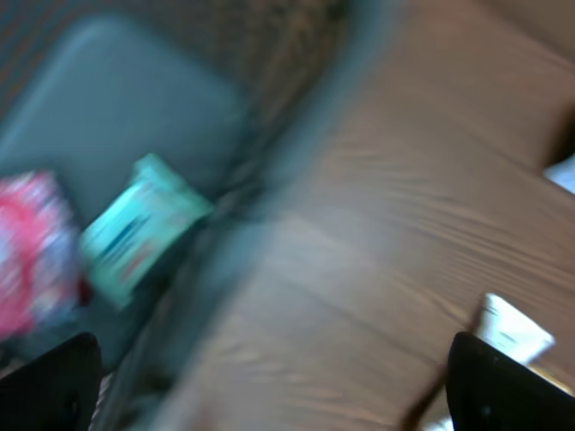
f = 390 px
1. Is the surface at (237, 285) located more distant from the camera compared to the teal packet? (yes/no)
Yes
